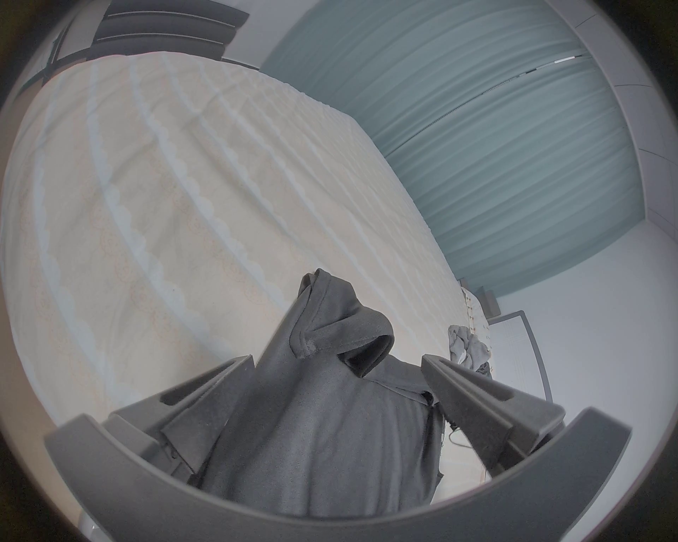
(1) At what distance from the camera does the point at (307, 250) appear (inches)? Format: JSON
Solution: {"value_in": 9.4}
(2) Which is further off, the point at (347, 429) or the point at (464, 239)? Format: JSON
Solution: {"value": "point at (464, 239)"}
(3) Can you tell how far the point at (327, 134) is from the camera (inches)? Format: JSON
Solution: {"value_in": 19.0}
(4) How far is the point at (392, 182) from the point at (333, 428) (inches)? Format: JSON
Solution: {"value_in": 37.8}
